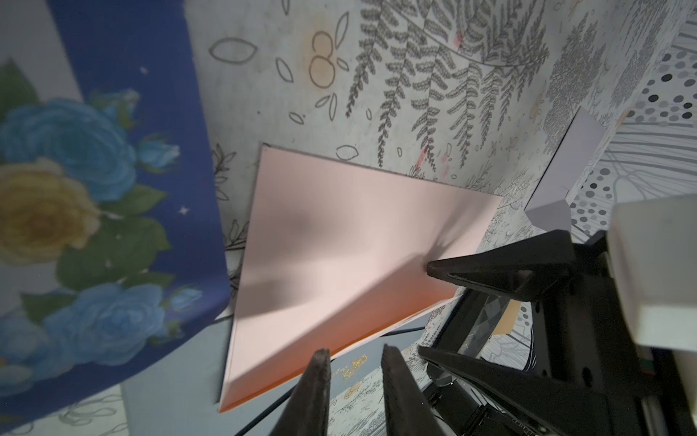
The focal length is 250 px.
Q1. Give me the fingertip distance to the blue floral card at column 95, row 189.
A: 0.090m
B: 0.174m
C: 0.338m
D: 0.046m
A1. A

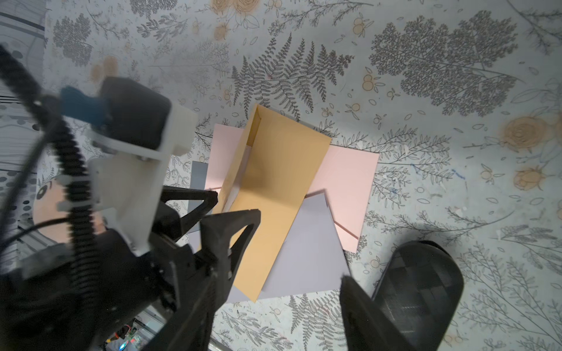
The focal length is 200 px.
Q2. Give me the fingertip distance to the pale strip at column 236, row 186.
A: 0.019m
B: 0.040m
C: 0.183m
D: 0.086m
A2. C

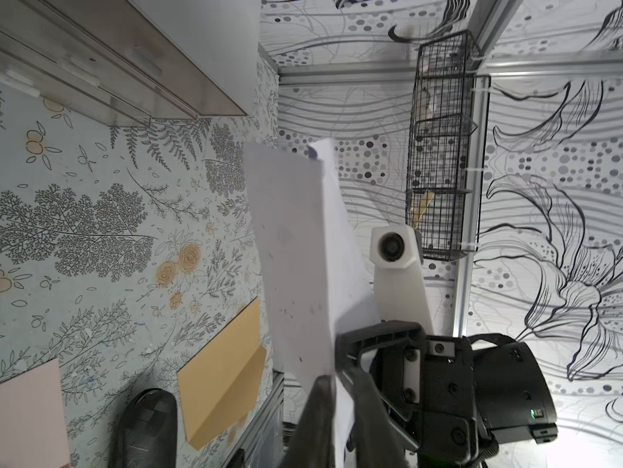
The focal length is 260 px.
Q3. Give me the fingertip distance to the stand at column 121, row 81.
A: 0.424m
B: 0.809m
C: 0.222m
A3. C

